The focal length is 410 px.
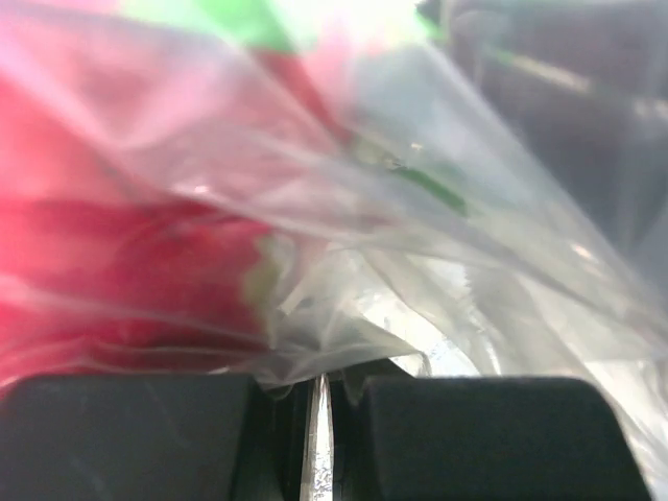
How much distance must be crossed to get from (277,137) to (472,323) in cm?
10.5

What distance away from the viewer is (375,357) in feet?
0.293

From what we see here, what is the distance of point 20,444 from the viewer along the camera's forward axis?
30mm

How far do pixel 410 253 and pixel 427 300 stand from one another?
2.1 centimetres

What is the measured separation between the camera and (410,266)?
0.153 metres

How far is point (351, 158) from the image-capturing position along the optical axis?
136mm

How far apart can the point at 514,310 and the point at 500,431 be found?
0.147 m

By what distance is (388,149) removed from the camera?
0.451ft

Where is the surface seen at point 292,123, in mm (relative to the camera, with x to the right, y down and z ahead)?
(-10, -41, 128)

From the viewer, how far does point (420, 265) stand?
0.502 feet

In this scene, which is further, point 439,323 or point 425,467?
point 439,323

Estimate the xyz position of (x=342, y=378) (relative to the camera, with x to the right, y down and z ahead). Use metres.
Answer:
(0.003, 0.023, 0.075)

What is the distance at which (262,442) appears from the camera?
0.124 feet

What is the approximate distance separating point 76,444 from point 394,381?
0.081 feet

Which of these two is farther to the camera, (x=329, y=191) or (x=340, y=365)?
(x=329, y=191)

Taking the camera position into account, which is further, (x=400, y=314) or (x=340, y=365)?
(x=400, y=314)

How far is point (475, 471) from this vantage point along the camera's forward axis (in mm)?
29

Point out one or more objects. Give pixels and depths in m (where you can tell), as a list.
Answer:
- pink-red fruit [116,251]
- zip-top bag [459,272]: 0.156 m
